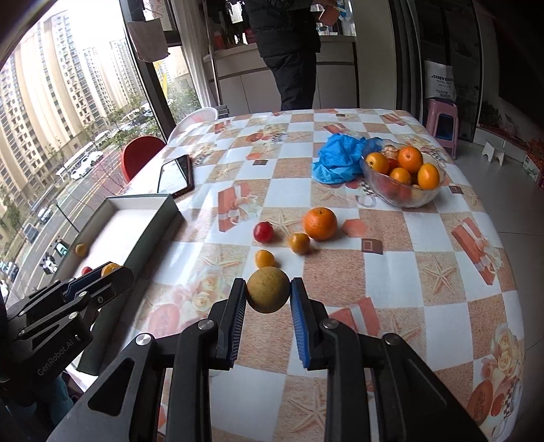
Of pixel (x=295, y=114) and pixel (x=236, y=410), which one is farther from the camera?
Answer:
Pixel (x=295, y=114)
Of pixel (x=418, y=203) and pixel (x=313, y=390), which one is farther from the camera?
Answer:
Pixel (x=418, y=203)
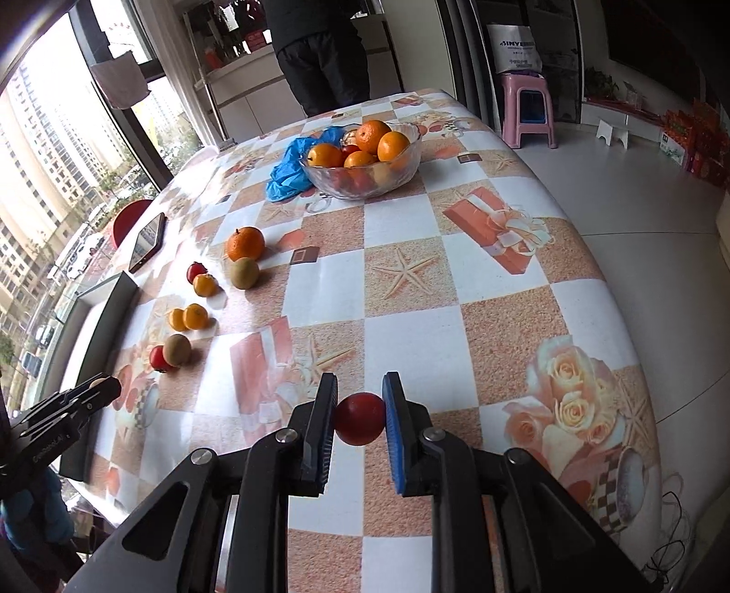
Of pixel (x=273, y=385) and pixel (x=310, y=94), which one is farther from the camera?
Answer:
Pixel (x=310, y=94)
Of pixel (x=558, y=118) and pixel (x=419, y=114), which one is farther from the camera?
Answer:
Pixel (x=558, y=118)
